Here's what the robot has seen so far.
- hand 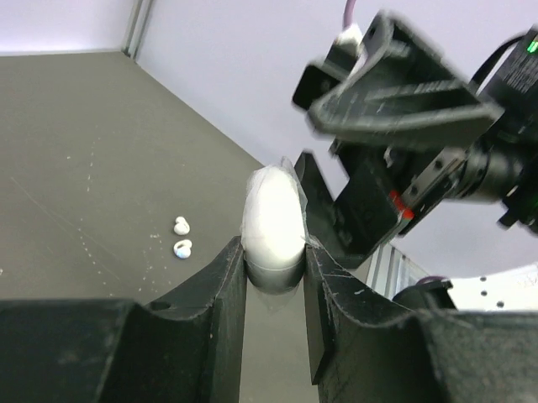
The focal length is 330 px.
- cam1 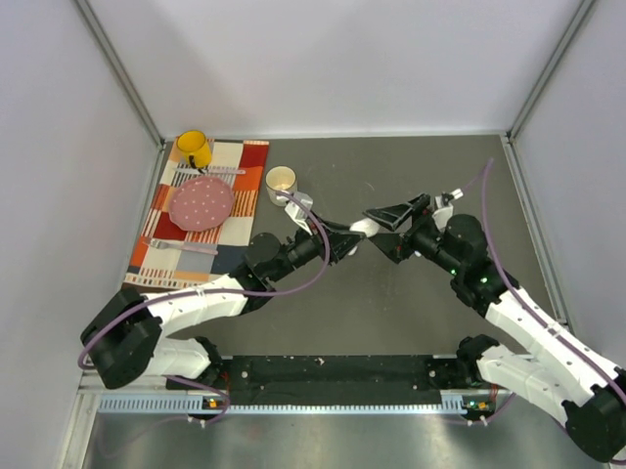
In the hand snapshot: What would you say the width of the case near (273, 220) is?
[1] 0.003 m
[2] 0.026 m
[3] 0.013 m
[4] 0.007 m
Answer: [2]
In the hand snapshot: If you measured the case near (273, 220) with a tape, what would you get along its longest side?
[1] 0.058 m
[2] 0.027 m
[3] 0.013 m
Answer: [1]
